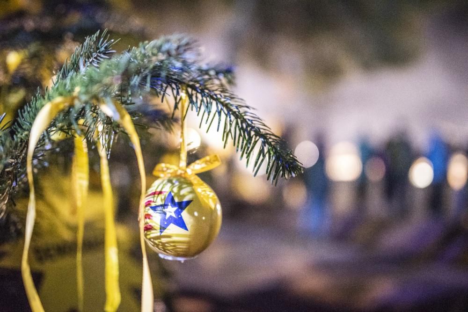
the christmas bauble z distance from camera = 44.4 centimetres
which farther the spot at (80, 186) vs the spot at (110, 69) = The spot at (80, 186)
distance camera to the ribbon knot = 48.4 centimetres
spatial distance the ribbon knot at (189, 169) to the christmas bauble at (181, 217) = 6.0 centimetres
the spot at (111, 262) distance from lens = 41.2 centimetres
